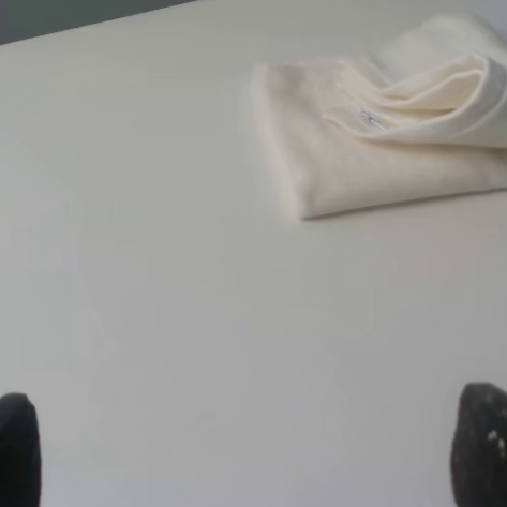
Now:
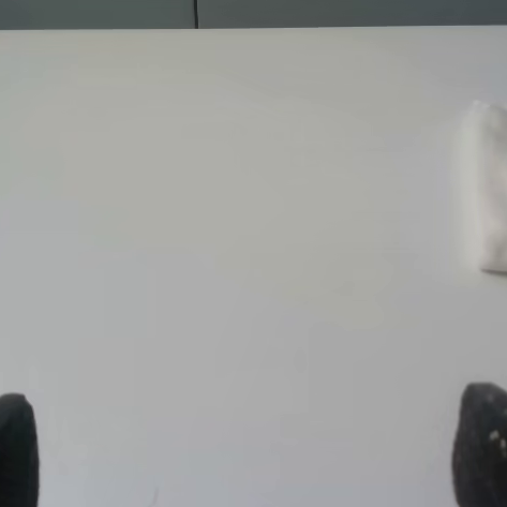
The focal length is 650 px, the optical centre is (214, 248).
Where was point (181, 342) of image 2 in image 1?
[33, 379]
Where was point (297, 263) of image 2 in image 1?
[131, 263]
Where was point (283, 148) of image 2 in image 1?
[89, 153]
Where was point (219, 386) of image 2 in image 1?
[83, 410]
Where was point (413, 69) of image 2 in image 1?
[193, 45]
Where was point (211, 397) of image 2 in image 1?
[78, 424]
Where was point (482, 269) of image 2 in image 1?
[302, 218]
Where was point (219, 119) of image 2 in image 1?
[15, 140]
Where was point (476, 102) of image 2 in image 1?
[258, 64]
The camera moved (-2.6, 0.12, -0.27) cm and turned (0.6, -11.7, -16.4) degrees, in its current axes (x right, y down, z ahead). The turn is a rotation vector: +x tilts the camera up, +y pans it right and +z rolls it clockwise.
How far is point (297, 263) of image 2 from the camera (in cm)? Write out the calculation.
Match in image 1: (131, 263)
Lens distortion: small
Corrected for the turn = (131, 263) rotated by (-0.6, 11.7, 16.4) degrees = (261, 265)
Shift in x = 261 − 297 = -36 px
Pixels from centre = 261 − 214 = 47 px
Depth = (focal length × move right − pixels from centre × move ahead) ÷ shift = (650 × (-2.6) − 47 × (-0.27)) ÷ (-36) = (-1690 − (-12.69)) ÷ (-36) = -1677.31 ÷ (-36) = 46.6 cm
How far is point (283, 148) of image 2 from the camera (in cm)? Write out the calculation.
Match in image 1: (89, 153)
Lens distortion: small
Corrected for the turn = (89, 153) rotated by (-0.6, 11.7, 16.4) degrees = (252, 149)
Shift in x = 252 − 283 = -31 px
Pixels from centre = 252 − 214 = 38 px
Depth = (focal length × move right − pixels from centre × move ahead) ÷ shift = (650 × (-2.6) − 38 × (-0.27)) ÷ (-31) = (-1690 − (-10.26)) ÷ (-31) = -1679.74 ÷ (-31) = 54.2 cm
